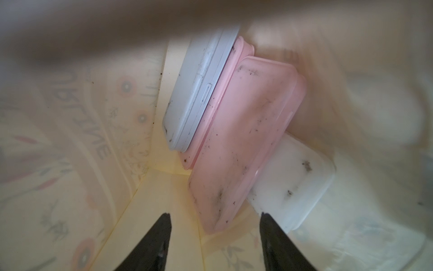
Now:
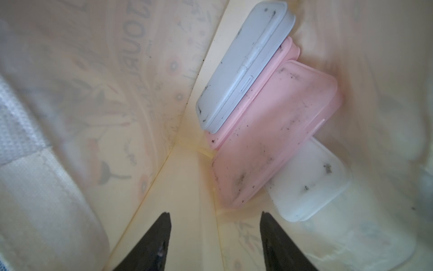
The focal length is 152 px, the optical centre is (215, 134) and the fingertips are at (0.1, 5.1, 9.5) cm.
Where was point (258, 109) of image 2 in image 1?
[224, 116]
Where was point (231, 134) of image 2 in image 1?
[203, 147]
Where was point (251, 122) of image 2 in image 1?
[219, 131]
